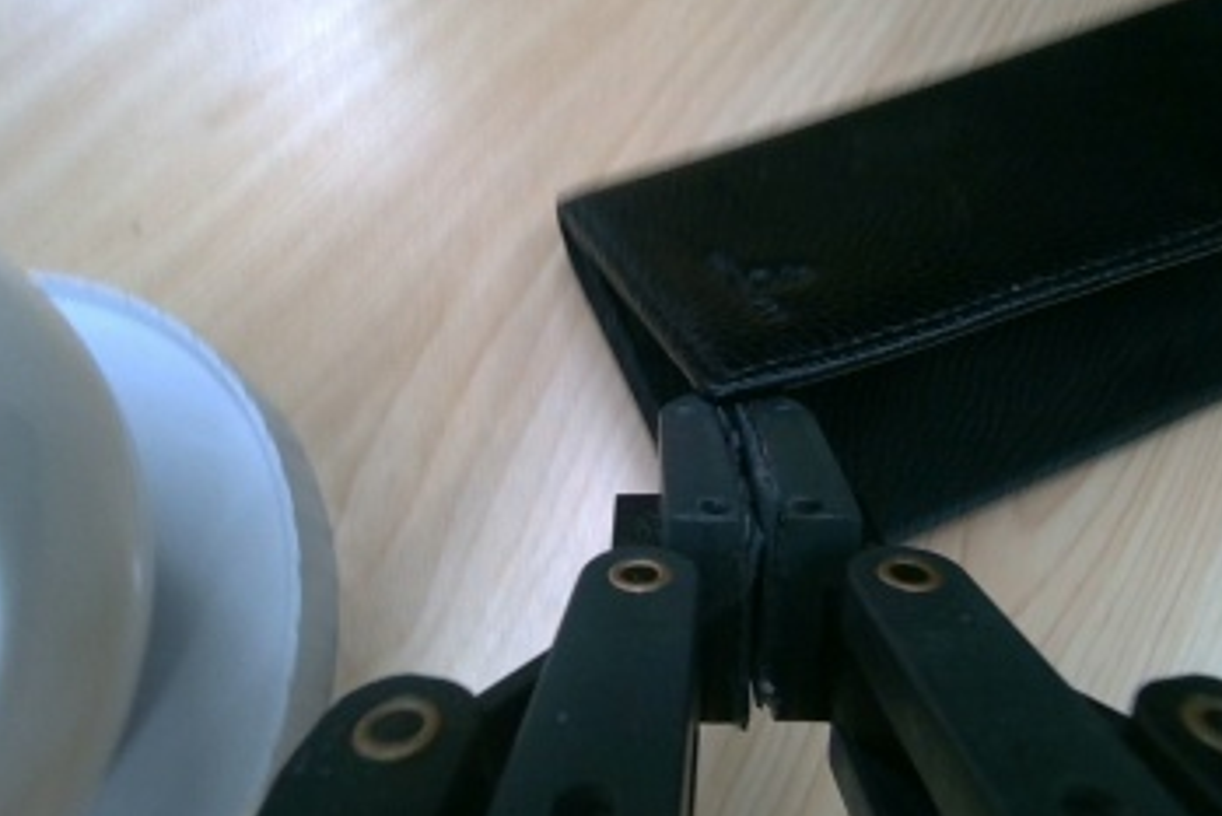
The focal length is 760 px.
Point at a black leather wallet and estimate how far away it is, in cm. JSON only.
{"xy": [1031, 253], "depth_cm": 12.6}
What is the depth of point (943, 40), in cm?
20.9
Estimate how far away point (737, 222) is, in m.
0.148
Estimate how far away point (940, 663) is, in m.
0.060
